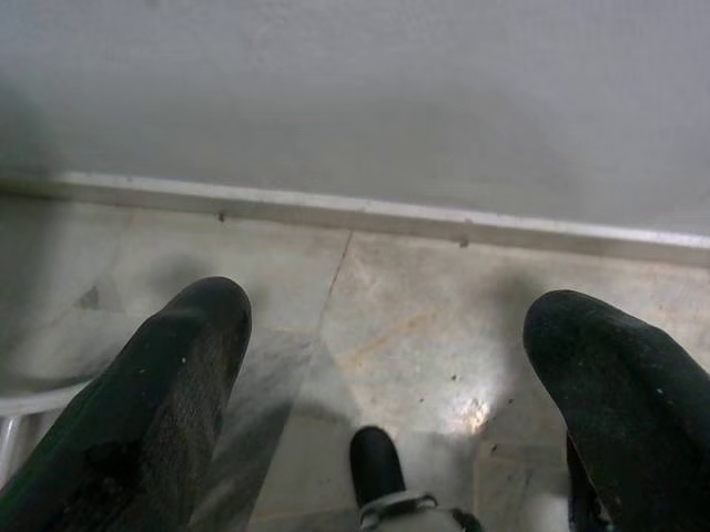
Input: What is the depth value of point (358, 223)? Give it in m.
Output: 0.690m
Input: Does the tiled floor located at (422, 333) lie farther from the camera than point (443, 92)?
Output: yes
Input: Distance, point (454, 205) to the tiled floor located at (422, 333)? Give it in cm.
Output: 19.9cm
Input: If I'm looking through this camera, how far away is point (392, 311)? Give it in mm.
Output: 689mm
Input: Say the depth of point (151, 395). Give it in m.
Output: 0.060m
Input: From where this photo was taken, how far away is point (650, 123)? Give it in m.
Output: 0.382m
